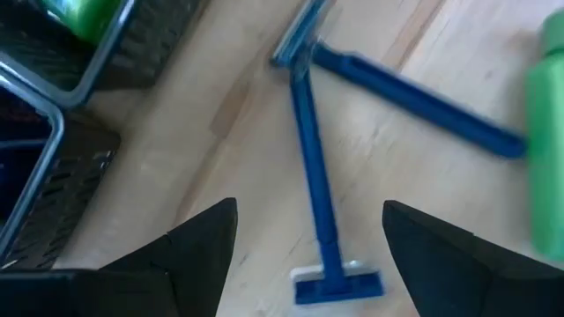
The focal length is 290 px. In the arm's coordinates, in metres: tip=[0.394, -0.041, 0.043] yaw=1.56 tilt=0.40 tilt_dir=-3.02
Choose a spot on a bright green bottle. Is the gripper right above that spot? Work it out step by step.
Bright green bottle: at (545, 80)
Where the gripper would land: (308, 203)
Error right in the image ~ 0.093 m
Error up in the image ~ 0.051 m
Image right, in the arm's axes = (cos(yaw), sin(yaw)) = (cos(1.56), sin(1.56)) = (0.011, 1.000)
Image up, in the arm's axes = (-sin(yaw), cos(yaw)) = (-1.000, 0.011)
Move = error right * image right + error up * image up = 0.093 * (0.011, 1.000) + 0.051 * (-1.000, 0.011) = (-0.050, 0.094) m
New position = tip + move = (0.394, -0.041) + (-0.050, 0.094) = (0.344, 0.053) m
Distance to move = sqrt((-0.050)**2 + 0.094**2) = 0.106 m
Lined up (within 0.02 m)? 0.106 >= 0.02, so no
